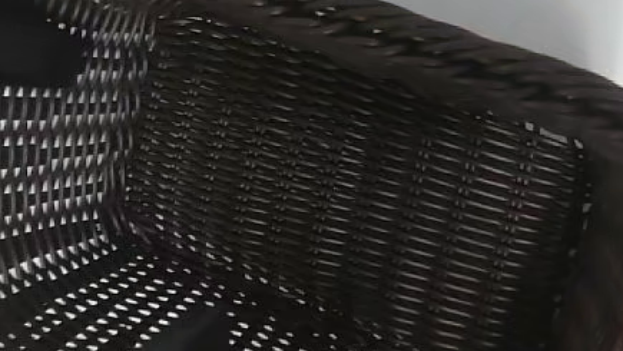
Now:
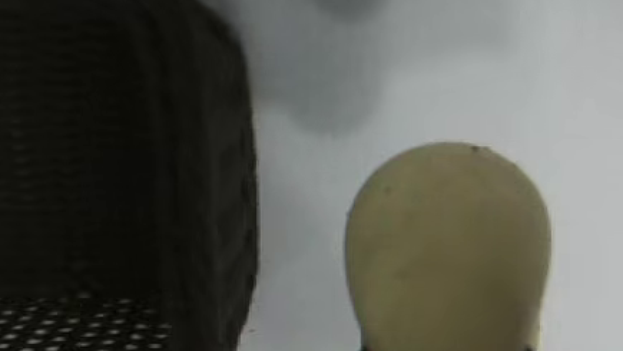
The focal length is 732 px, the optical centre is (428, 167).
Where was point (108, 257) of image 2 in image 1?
[410, 331]
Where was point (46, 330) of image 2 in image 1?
out of view
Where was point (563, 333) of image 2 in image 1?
out of view
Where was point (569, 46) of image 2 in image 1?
out of view
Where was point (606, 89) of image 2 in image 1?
out of view
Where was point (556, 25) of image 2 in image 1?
out of view
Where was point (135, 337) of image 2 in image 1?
out of view
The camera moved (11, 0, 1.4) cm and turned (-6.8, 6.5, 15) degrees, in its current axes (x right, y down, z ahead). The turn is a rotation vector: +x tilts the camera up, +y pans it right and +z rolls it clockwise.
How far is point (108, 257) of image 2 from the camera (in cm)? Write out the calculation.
In image 1: (410, 331)
Lens distortion: small
Corrected for the turn = (410, 331) rotated by (6.8, -6.5, -15) degrees = (360, 253)
Parallax in x = 360 - 108 = 252 px
Pixels from centre = 360 - 428 = -68 px
Depth = (focal length * move right - pixels from centre * move ahead) / parallax = (732 * 11 - (-68) * 1.4) / 252 = (8052 - (-95.2)) / 252 = 8147.2 / 252 = 32.3 cm
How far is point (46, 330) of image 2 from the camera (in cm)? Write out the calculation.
In image 1: out of view, so can't triangulate
Depth by eye: about 31.5 cm
